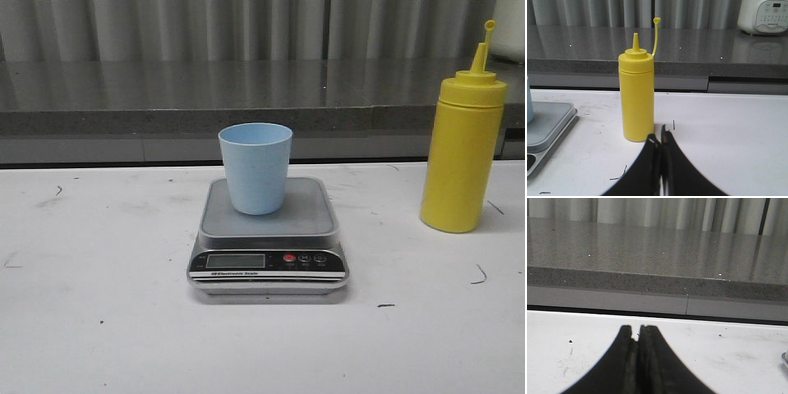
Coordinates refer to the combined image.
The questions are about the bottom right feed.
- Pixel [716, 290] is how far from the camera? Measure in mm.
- About 586 millimeters.
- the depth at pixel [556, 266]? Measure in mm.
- About 557 millimeters.
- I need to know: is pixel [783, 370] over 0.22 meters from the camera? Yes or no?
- Yes.
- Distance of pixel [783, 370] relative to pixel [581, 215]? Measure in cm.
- About 83.6 centimeters.
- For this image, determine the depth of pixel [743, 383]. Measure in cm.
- About 43.4 centimeters.
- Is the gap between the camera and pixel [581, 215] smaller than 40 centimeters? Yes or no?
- No.
